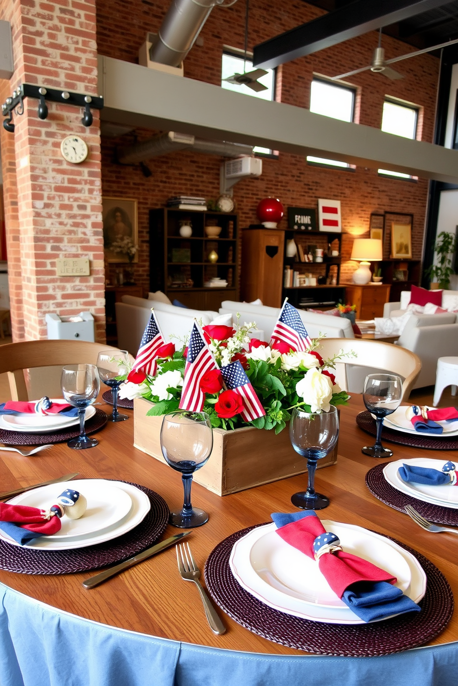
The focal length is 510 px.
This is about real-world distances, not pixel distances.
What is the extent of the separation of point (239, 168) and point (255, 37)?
77.2 inches

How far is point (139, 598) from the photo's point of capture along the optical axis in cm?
75

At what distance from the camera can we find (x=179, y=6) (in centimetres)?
443

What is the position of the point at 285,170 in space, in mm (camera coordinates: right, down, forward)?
(920, -2813, 8336)

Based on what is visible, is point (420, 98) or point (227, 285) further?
point (420, 98)

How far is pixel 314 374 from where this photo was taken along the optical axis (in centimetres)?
103

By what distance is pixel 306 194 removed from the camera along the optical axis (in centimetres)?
866

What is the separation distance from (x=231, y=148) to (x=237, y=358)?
6.36 meters

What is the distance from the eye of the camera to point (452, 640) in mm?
673

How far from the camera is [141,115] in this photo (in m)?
4.41

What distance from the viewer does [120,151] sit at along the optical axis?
6559mm

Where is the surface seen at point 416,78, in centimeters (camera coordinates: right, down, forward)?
(354, -502, 969)

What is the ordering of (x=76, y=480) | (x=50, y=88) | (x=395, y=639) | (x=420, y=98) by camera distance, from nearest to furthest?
1. (x=395, y=639)
2. (x=76, y=480)
3. (x=50, y=88)
4. (x=420, y=98)

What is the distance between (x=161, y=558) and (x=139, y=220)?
657cm

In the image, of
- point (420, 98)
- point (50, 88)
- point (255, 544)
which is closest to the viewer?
point (255, 544)

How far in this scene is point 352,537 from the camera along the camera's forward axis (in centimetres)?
88

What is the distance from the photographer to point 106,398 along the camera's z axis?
1772mm

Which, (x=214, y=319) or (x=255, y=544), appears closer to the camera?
(x=255, y=544)

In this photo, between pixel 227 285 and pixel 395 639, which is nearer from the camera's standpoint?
pixel 395 639

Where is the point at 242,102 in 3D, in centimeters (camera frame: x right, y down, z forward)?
(13, -235, 499)

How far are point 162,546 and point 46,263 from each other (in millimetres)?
3405

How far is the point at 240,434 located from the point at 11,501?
0.47 metres

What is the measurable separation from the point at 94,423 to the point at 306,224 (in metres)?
7.57
